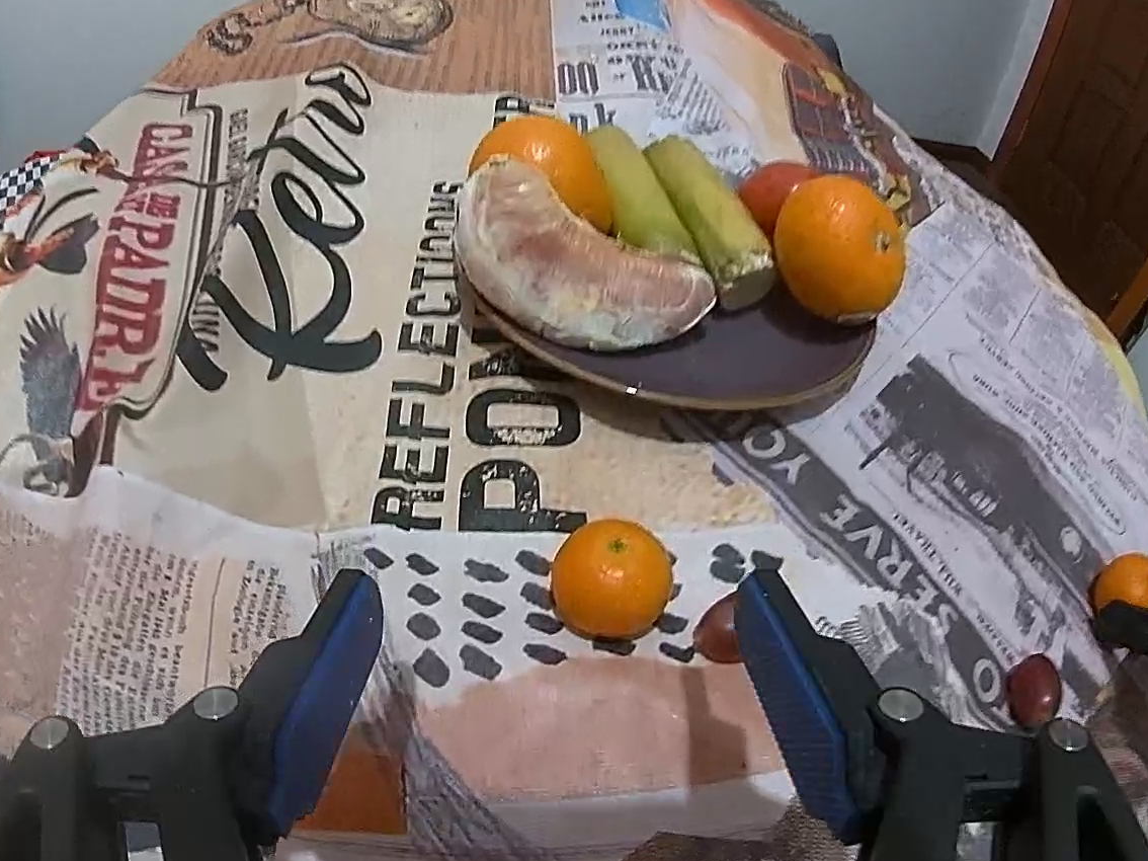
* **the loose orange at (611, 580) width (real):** 0.034 m
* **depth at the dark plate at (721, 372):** 0.236 m
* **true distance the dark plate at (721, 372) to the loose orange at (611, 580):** 0.109 m
